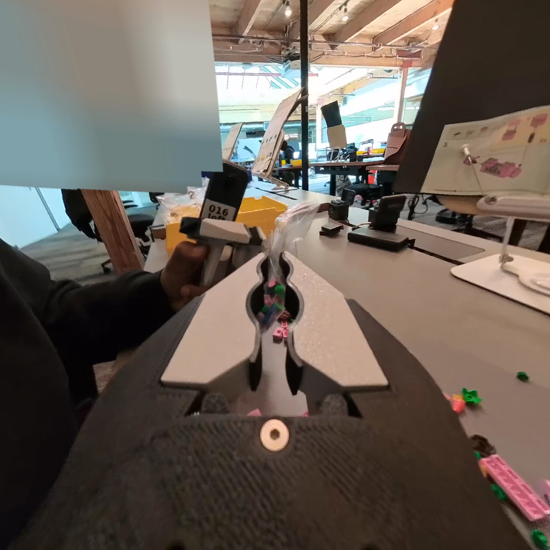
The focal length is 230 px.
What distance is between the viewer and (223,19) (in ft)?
15.299

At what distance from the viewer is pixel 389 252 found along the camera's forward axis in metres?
0.519

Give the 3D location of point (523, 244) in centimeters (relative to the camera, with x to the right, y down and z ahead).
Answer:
(224.9, -27.5, 211.5)

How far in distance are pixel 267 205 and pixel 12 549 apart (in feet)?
2.281

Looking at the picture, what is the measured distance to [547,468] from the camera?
16.7cm

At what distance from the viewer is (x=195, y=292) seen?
0.246m

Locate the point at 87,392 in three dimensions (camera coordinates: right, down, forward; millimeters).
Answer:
(-286, 179, 358)

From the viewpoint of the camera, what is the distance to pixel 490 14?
0.313 metres

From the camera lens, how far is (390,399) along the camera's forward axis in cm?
6.1

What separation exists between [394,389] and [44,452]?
0.892ft

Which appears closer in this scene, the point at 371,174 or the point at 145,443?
the point at 145,443

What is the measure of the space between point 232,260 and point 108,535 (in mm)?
203

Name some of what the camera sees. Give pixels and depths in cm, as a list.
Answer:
- instruction booklet (492,157): 30.6 cm

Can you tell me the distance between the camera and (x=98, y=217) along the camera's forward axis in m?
1.641

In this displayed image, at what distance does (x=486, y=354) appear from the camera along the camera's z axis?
25.8cm

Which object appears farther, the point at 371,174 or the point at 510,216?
the point at 371,174

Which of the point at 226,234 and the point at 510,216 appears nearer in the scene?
the point at 226,234

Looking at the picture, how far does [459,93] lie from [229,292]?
0.463m
